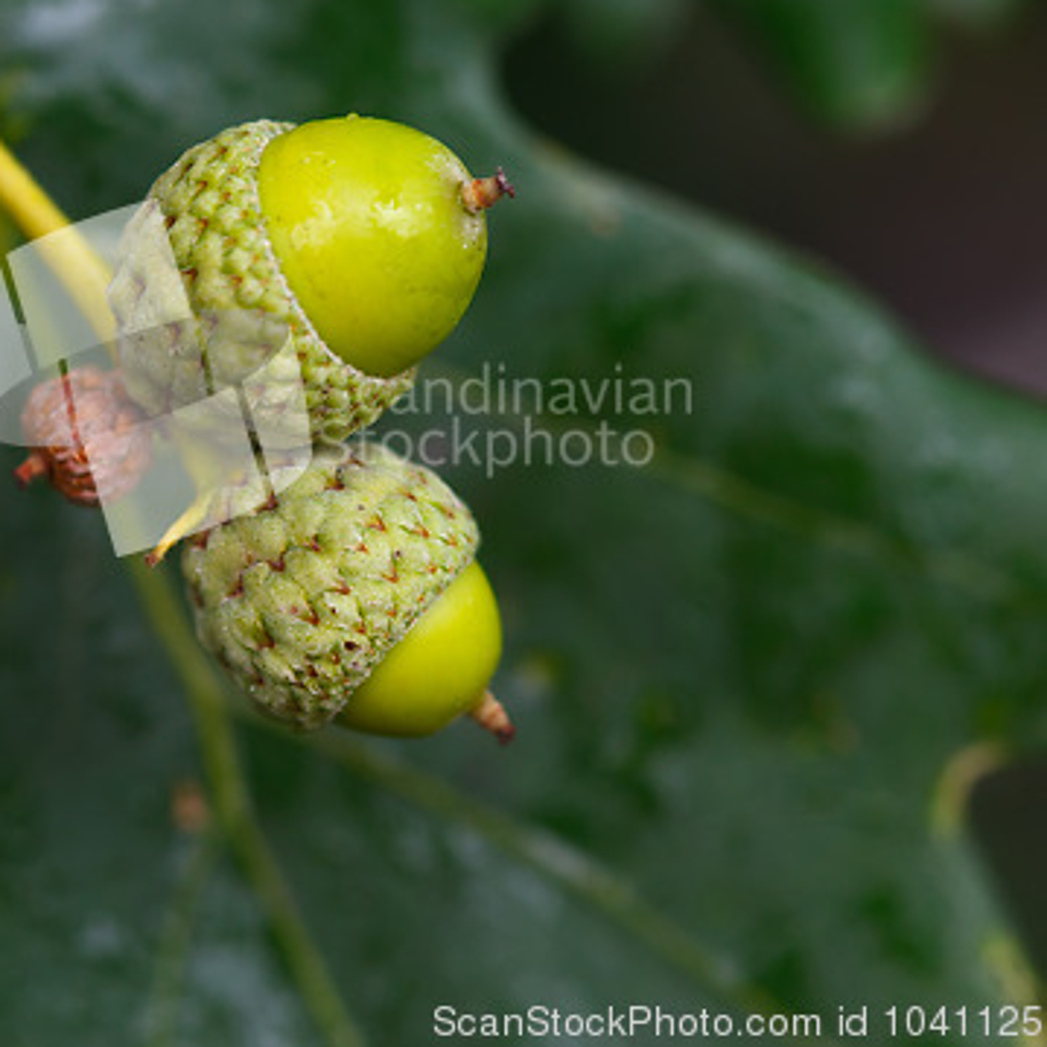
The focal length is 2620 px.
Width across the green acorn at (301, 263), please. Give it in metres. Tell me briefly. The green acorn at (301, 263) is roughly 0.016 metres across.
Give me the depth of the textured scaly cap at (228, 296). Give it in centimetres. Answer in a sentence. In this image, the depth of the textured scaly cap at (228, 296) is roughly 13.1 centimetres.
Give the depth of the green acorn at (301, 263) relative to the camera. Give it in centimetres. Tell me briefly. The green acorn at (301, 263) sits 13.0 centimetres from the camera.
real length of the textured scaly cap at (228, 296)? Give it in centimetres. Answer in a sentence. The physical length of the textured scaly cap at (228, 296) comes to roughly 1.6 centimetres.
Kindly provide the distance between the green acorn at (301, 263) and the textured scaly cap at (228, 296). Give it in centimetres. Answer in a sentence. In the real scene, the green acorn at (301, 263) and the textured scaly cap at (228, 296) are separated by 0.4 centimetres, point to point.
